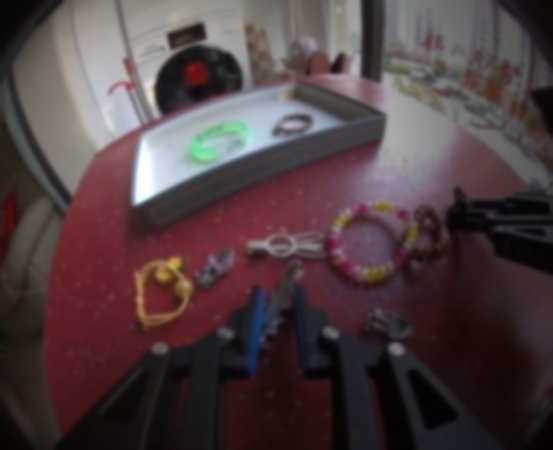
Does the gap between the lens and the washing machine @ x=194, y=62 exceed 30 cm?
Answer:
yes
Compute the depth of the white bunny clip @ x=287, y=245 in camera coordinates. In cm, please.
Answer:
14.8
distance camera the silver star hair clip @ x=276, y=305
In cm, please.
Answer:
12.1
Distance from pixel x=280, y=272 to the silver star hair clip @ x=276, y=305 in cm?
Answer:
2.5
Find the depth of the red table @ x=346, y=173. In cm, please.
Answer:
19.6
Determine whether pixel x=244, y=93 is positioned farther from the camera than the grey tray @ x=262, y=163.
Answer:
yes
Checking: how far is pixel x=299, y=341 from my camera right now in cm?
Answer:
7.8
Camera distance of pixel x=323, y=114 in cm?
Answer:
27.6
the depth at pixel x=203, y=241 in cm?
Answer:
16.2
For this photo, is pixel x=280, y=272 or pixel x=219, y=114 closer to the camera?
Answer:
pixel x=280, y=272
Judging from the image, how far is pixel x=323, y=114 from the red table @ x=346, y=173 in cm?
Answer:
14.4
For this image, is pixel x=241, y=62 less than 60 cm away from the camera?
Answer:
no
